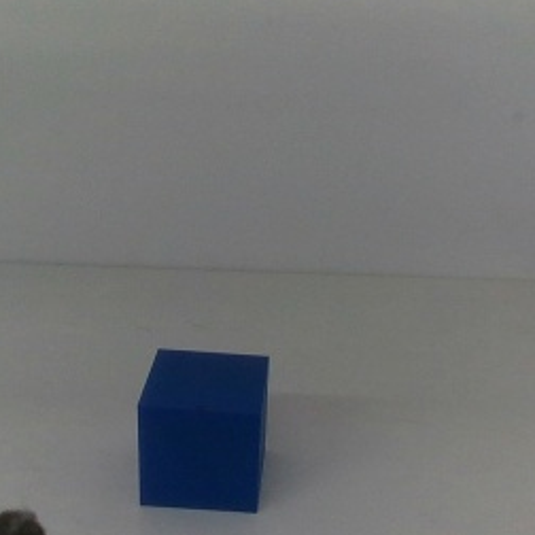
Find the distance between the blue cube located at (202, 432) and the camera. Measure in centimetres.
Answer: The blue cube located at (202, 432) has a depth from the camera of 39.6 centimetres.
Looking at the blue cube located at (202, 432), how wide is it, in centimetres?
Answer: The blue cube located at (202, 432) measures 5.2 centimetres across.
